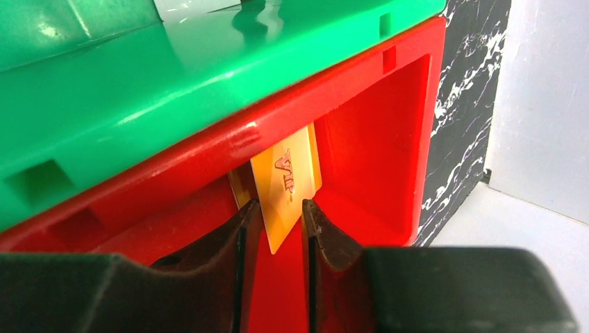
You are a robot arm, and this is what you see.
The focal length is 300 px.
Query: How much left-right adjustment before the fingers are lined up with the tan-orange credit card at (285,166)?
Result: right: 3 millimetres
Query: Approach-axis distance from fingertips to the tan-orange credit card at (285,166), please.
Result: 18 millimetres
